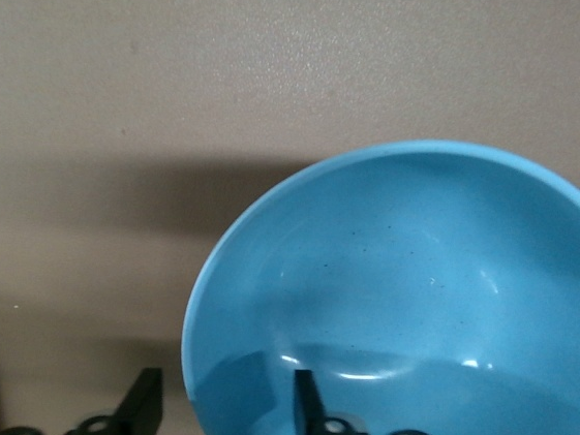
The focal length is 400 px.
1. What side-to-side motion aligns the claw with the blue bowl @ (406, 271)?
7.2 centimetres to the right.
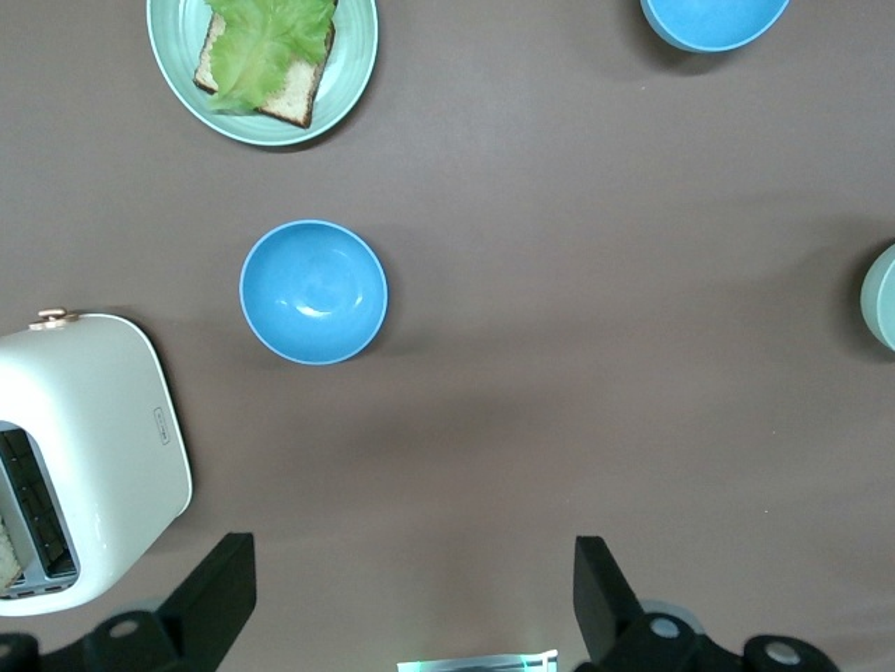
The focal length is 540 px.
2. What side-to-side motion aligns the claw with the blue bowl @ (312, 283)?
12.9 centimetres to the left.
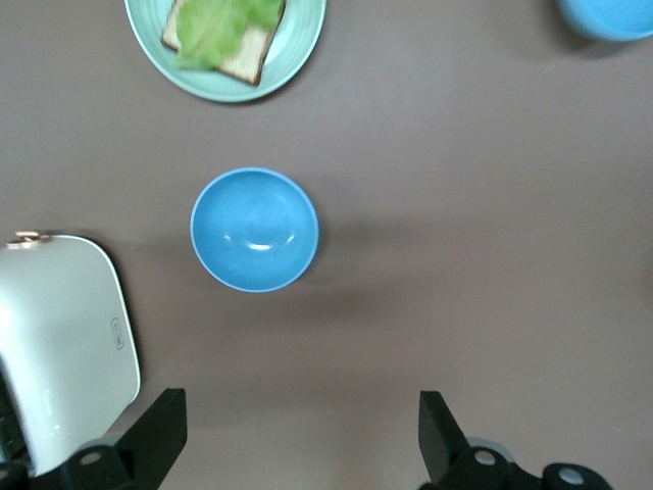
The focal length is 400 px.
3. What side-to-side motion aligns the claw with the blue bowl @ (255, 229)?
7.7 centimetres to the left.
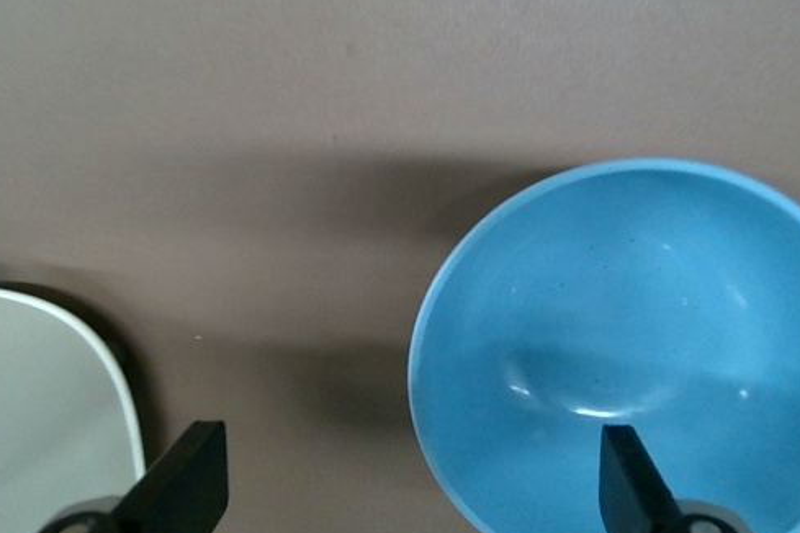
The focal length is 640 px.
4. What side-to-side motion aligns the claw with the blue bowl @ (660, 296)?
8.2 centimetres to the right.
